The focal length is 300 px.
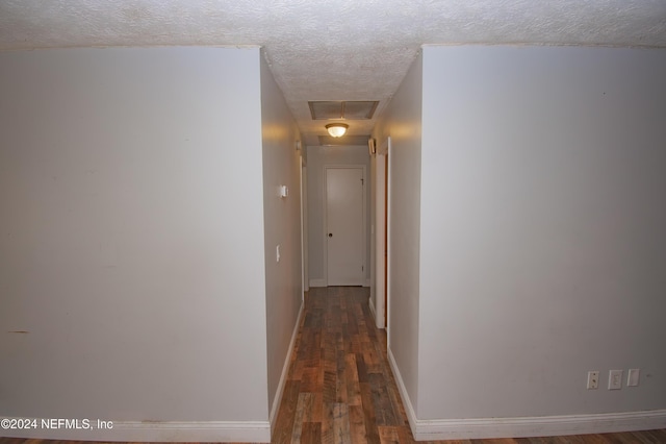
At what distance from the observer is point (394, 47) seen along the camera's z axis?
1710 mm

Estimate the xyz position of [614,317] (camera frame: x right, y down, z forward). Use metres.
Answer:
(1.71, 0.58, 1.81)

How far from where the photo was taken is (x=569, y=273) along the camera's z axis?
5.84 feet

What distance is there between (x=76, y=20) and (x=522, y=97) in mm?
2366

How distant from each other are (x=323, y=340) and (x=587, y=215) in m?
2.47

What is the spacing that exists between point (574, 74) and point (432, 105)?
0.85m

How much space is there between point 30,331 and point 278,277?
150 cm

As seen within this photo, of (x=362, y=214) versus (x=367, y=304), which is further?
(x=362, y=214)

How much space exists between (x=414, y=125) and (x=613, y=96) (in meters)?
1.13

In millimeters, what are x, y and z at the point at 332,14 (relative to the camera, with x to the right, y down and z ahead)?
(-2, -981, 1404)

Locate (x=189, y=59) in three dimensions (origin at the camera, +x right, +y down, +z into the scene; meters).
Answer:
(-0.81, -0.92, 1.69)

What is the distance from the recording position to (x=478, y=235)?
174 cm

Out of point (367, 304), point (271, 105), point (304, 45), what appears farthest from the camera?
point (367, 304)

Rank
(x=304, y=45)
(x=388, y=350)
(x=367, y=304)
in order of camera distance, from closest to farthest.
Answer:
(x=304, y=45) → (x=388, y=350) → (x=367, y=304)

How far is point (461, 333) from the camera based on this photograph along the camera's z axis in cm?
179

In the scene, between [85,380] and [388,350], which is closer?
[85,380]

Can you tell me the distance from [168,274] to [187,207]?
42 cm

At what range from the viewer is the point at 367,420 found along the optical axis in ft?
6.50

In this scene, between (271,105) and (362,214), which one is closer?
(271,105)

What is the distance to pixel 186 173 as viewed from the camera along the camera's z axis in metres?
1.72

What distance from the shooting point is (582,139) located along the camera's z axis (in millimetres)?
1728

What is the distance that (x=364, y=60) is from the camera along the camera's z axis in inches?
74.4

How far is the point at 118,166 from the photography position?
1722mm
